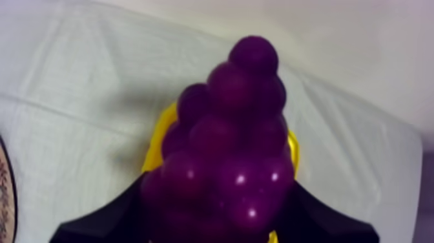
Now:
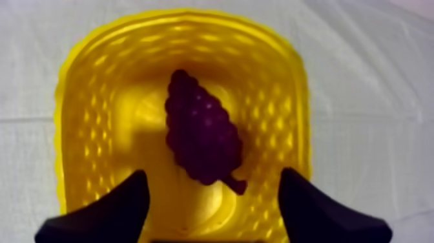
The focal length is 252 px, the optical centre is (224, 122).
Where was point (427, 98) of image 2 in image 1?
[387, 185]
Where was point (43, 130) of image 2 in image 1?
[104, 138]
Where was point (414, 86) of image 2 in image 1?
[379, 175]
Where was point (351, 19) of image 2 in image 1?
[342, 117]
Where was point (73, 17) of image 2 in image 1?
[149, 61]
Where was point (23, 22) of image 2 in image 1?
[105, 47]
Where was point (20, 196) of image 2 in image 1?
[66, 180]
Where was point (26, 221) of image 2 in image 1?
[64, 202]
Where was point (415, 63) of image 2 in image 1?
[384, 157]
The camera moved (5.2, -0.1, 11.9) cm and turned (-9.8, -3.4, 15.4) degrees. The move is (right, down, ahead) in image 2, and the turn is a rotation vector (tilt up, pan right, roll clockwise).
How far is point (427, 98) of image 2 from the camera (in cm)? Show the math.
Match in image 1: (387, 185)
Lens distortion: too large to triangulate
Depth by eye ≈ 34.2 cm
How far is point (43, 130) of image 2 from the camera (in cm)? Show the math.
Match in image 1: (104, 138)
Lens distortion: too large to triangulate
Depth by eye ≈ 22.5 cm
